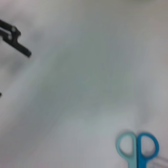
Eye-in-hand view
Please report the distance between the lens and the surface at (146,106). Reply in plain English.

The picture puts the surface at (146,106) at a depth of 11.0 inches.

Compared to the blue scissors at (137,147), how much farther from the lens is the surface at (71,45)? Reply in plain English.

The depth gap between the blue scissors at (137,147) and the farther surface at (71,45) is 2.2 inches.

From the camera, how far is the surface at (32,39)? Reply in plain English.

The surface at (32,39) appears at a camera distance of 13.9 inches.

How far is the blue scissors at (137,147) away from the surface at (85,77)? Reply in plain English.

A string stretched from the blue scissors at (137,147) to the surface at (85,77) would measure 4.7 inches.

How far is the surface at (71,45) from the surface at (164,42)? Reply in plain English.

Measured in 3D, the distance from the surface at (71,45) to the surface at (164,42) is 5.3 inches.

